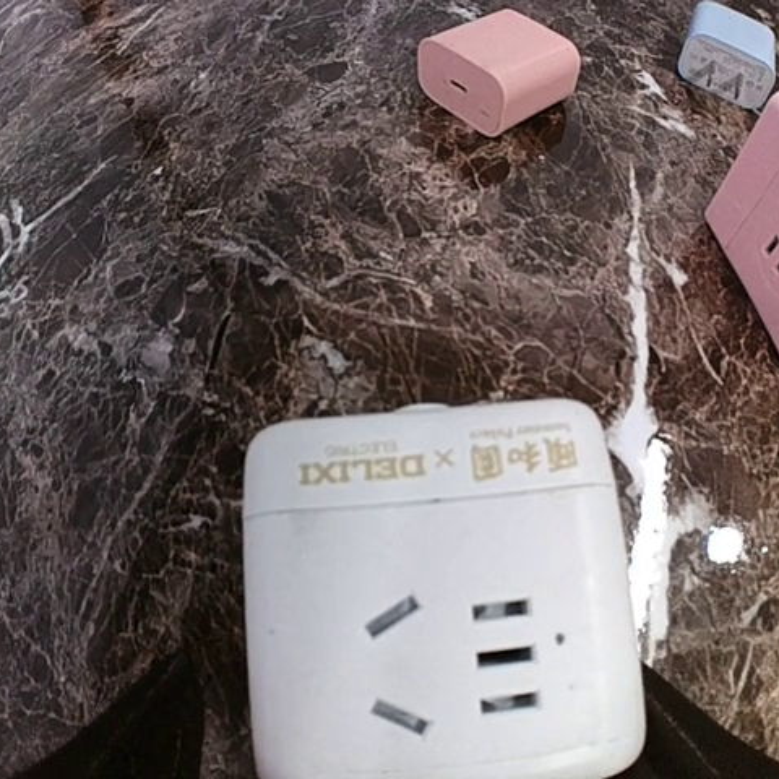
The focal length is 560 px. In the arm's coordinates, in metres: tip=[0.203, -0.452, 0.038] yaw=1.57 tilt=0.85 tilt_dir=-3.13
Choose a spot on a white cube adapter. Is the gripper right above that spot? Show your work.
White cube adapter: at (442, 628)
Spot straight below the gripper: (403, 687)
Error right in the image ≈ 0.005 m
Error up in the image ≈ 0.011 m
Image right, in the arm's axes = (cos(yaw), sin(yaw)) = (cos(1.57), sin(1.57)) = (0.001, 1.000)
Image up, in the arm's axes = (-sin(yaw), cos(yaw)) = (-1.000, 0.001)
Move = error right * image right + error up * image up = 0.005 * (0.001, 1.000) + 0.011 * (-1.000, 0.001) = (-0.011, 0.005) m
Target = tip + move = (0.203, -0.452) + (-0.011, 0.005) = (0.192, -0.447) m
Length of the move = sqrt((-0.011)^2 + 0.005^2) = 0.012 m
Lined up (within 0.02 m)? 0.012 < 0.02, so yes
